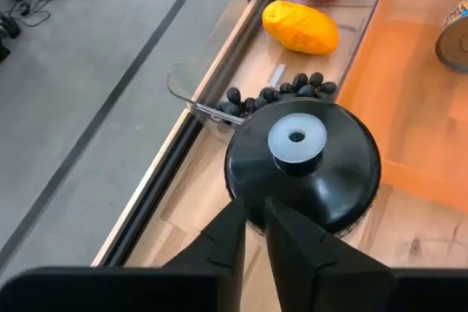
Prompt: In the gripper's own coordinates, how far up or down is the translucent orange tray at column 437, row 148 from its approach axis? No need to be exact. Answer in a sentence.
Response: The up/down move of the end effector in its own frame that lines it up with the translucent orange tray at column 437, row 148 is 0.04 m down.

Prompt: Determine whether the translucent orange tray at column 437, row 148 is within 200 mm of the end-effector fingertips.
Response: No.

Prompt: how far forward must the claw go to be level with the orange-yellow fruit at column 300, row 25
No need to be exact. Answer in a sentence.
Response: The remaining forward travel before the fingers are even with the orange-yellow fruit at column 300, row 25 is 0.30 m.

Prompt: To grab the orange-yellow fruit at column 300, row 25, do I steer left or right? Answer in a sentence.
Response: Aligning the TCP with the orange-yellow fruit at column 300, row 25 requires a shift to the right.

